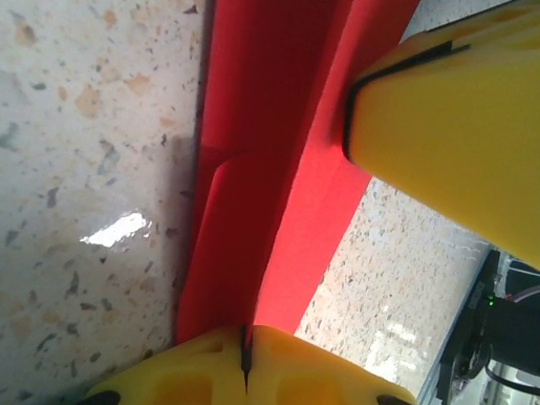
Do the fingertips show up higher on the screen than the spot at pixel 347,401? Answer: yes
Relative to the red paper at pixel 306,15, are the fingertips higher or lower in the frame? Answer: lower
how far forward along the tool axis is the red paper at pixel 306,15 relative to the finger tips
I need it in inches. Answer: 0.8
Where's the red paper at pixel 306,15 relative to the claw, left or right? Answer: right
